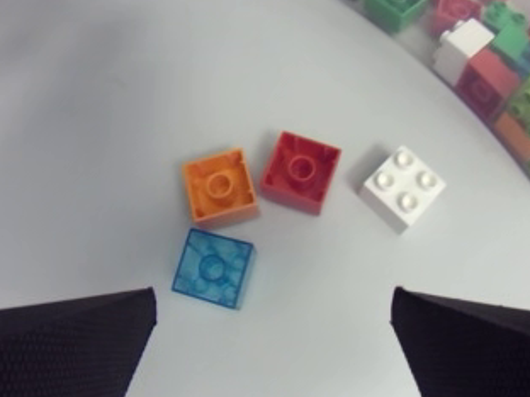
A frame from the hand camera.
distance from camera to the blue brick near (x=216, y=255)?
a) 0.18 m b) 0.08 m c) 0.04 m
a)
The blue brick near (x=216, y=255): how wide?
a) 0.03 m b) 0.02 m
a)
